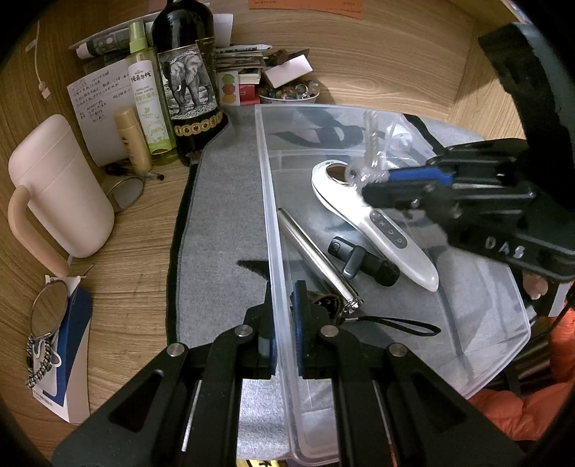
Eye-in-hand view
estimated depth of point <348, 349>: 65 millimetres.
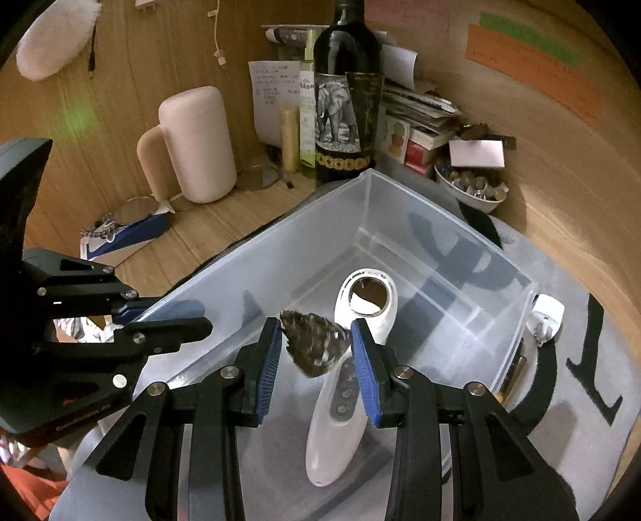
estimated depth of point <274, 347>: 101 millimetres.
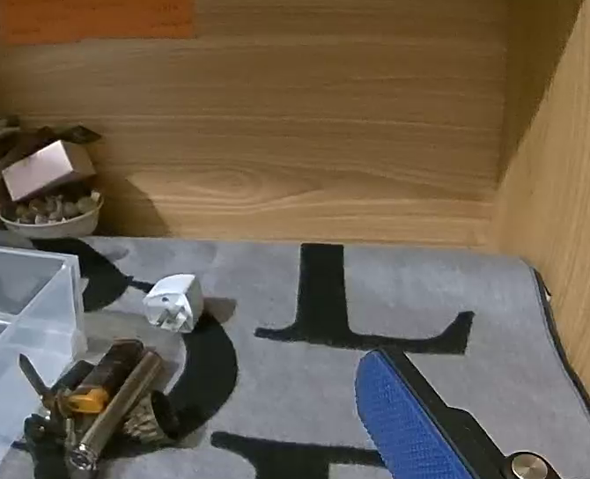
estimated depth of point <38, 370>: 307 millimetres.
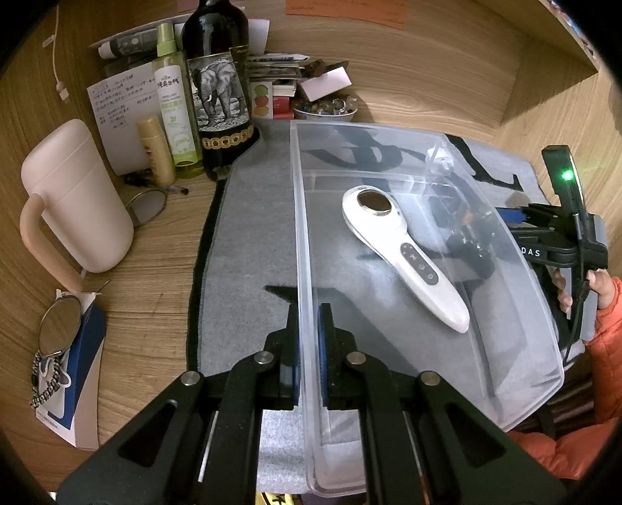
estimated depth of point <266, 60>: 234 millimetres.
